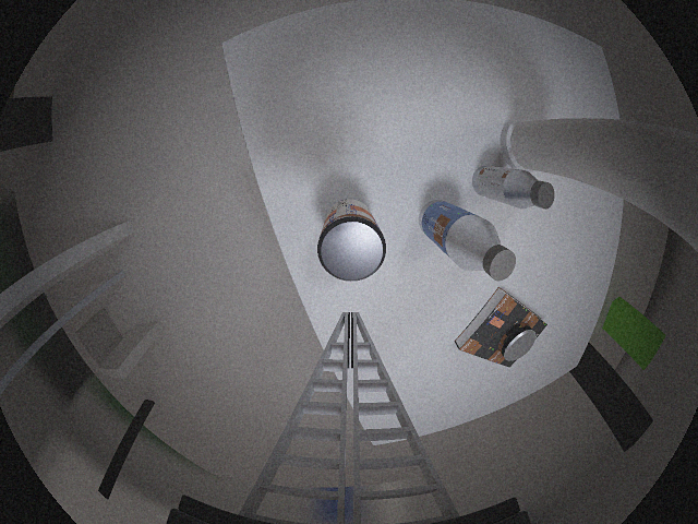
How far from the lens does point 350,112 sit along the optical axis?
270mm

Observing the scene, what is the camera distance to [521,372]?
50.8 centimetres

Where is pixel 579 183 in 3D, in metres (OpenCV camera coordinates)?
(0.474, -0.160, 0.297)

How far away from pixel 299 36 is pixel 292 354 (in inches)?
56.91

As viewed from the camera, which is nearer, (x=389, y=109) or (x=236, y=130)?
(x=389, y=109)

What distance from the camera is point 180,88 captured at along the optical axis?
0.714 meters

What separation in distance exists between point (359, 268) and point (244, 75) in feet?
1.032

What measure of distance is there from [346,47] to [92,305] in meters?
2.696

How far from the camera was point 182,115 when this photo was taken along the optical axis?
2.540 feet

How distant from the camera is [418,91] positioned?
25.6 centimetres

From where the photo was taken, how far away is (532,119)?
0.849 ft

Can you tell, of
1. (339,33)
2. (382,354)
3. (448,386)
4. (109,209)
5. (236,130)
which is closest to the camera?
(339,33)

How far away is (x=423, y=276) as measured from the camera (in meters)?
0.369

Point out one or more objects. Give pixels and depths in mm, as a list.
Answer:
- bottle (467, 239): 206 mm
- can (351, 241): 215 mm
- book (495, 325): 386 mm

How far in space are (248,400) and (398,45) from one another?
2.150m

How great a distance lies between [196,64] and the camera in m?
0.672

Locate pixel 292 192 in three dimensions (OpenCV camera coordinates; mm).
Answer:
(-79, -97, 313)

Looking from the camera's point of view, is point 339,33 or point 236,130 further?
point 236,130
